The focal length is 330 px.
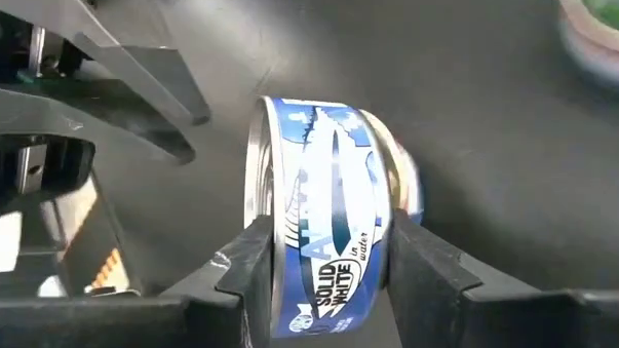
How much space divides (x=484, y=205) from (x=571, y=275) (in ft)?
0.15

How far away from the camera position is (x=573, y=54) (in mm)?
153

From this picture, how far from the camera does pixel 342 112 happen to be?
0.373ft

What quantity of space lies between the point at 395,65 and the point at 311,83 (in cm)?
6.2

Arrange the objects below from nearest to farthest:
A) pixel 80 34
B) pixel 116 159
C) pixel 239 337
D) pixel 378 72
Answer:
pixel 239 337, pixel 80 34, pixel 378 72, pixel 116 159

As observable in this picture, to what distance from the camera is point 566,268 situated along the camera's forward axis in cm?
14.9

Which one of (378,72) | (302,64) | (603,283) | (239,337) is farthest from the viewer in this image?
(302,64)

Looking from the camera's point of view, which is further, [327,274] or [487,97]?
[487,97]

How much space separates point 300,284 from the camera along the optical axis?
0.09 meters

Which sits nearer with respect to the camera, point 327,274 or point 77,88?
point 327,274

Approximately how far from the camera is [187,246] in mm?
292

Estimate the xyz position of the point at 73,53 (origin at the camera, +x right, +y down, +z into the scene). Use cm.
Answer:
(-10.1, -5.1, 14.3)

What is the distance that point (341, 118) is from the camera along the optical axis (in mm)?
109

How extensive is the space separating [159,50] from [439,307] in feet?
0.43

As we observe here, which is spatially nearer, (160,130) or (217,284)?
(217,284)

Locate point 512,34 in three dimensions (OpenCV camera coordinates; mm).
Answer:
(107, -73, 178)

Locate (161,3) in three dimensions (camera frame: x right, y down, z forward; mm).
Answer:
(-174, -201, 397)

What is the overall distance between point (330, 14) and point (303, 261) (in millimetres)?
211

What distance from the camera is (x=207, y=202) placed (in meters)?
0.29

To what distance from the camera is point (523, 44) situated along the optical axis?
17.4cm

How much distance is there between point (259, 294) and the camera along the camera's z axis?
0.07 meters

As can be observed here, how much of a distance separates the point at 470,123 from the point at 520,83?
0.098ft
